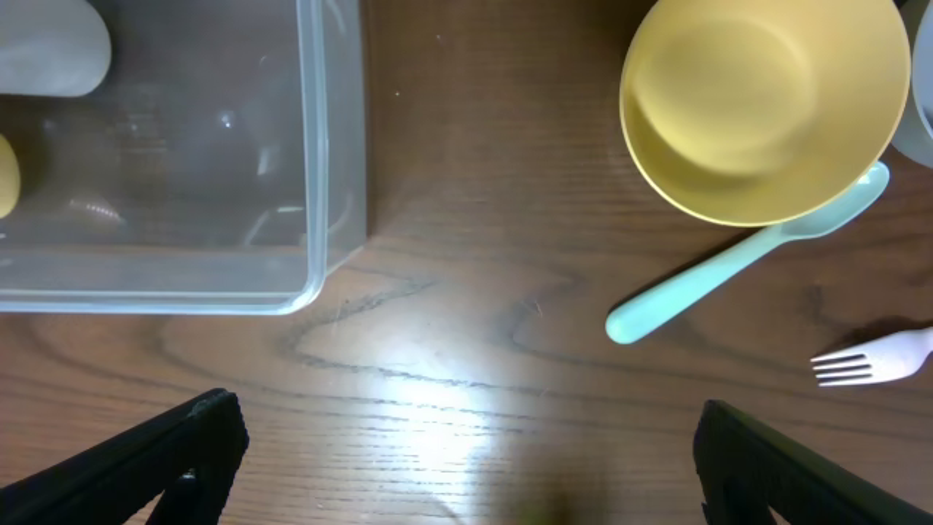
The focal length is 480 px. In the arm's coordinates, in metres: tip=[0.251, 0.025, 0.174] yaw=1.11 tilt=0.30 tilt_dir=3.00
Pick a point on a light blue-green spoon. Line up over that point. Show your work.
Light blue-green spoon: at (729, 270)
Where the gripper would land: (495, 275)
Offset right in the image ≈ 0.128 m
Offset up in the image ≈ 0.007 m
Image right, in the arm's axes = (cos(yaw), sin(yaw)) = (cos(1.11), sin(1.11)) = (0.445, 0.896)
Image up, in the arm's axes = (-sin(yaw), cos(yaw)) = (-0.896, 0.445)
Move = offset right × image right + offset up × image up = 0.128 × (0.445, 0.896) + 0.007 × (-0.896, 0.445) = (0.051, 0.118) m
Goal = tip + move = (0.251, 0.025) + (0.051, 0.118) = (0.302, 0.143) m
Distance to move = √(0.051² + 0.118²) = 0.129 m
Already lined up (within 0.02 m)? 0.129 ≥ 0.02, so no
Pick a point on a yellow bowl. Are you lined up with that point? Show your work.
Yellow bowl: at (758, 101)
Where the gripper would land: (495, 275)
Offset right in the image ≈ 0.136 m
Offset up in the image ≈ 0.097 m
Image right, in the arm's axes = (cos(yaw), sin(yaw)) = (cos(1.11), sin(1.11)) = (0.445, 0.896)
Image up, in the arm's axes = (-sin(yaw), cos(yaw)) = (-0.896, 0.445)
Move = offset right × image right + offset up × image up = 0.136 × (0.445, 0.896) + 0.097 × (-0.896, 0.445) = (-0.026, 0.165) m
Goal = tip + move = (0.251, 0.025) + (-0.026, 0.165) = (0.225, 0.190) m
Distance to move = √((-0.026)² + 0.165²) = 0.167 m
Lined up (within 0.02 m)? 0.167 ≥ 0.02, so no
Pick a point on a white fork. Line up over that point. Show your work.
White fork: at (875, 358)
Where the gripper would land: (495, 275)
Offset right in the image ≈ 0.208 m
Offset up in the image ≈ -0.040 m
Image right, in the arm's axes = (cos(yaw), sin(yaw)) = (cos(1.11), sin(1.11)) = (0.445, 0.896)
Image up, in the arm's axes = (-sin(yaw), cos(yaw)) = (-0.896, 0.445)
Move = offset right × image right + offset up × image up = 0.208 × (0.445, 0.896) + (-0.040) × (-0.896, 0.445) = (0.128, 0.169) m
Goal = tip + move = (0.251, 0.025) + (0.128, 0.169) = (0.379, 0.194) m
Distance to move = √(0.128² + 0.169²) = 0.212 m
Already lined up (within 0.02 m)? 0.212 ≥ 0.02, so no
